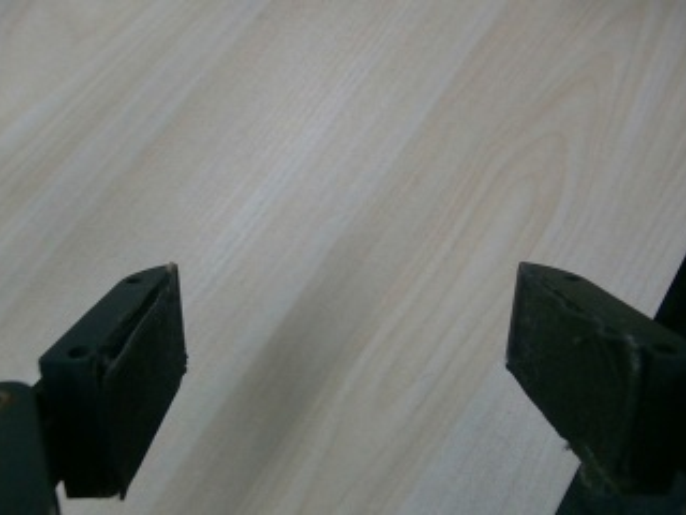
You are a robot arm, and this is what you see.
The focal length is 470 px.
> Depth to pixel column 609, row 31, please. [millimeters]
Approx. 201 mm
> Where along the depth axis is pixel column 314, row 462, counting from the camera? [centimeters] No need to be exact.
Approx. 15 cm
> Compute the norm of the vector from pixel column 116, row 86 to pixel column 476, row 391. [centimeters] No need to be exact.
Approx. 17 cm
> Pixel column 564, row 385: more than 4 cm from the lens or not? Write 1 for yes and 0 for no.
1
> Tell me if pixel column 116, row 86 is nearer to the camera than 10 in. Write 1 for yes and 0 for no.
1
